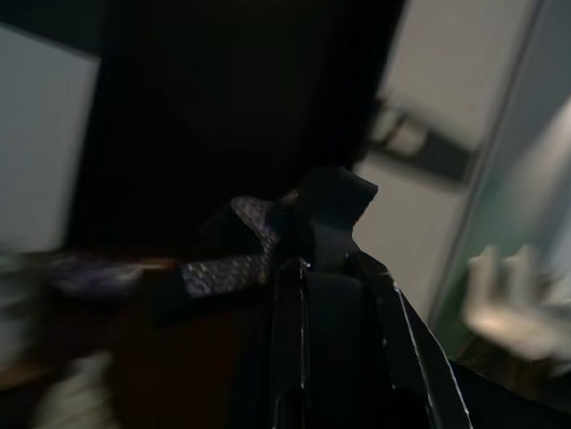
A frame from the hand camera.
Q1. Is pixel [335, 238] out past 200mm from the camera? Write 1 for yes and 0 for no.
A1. 0

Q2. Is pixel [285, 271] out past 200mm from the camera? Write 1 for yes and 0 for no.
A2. 0

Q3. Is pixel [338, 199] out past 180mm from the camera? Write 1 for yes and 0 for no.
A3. 0

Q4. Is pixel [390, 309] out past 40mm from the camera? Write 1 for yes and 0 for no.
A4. 1

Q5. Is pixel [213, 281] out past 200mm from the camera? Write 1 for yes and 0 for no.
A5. 0

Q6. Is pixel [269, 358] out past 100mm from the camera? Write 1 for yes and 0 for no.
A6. 0

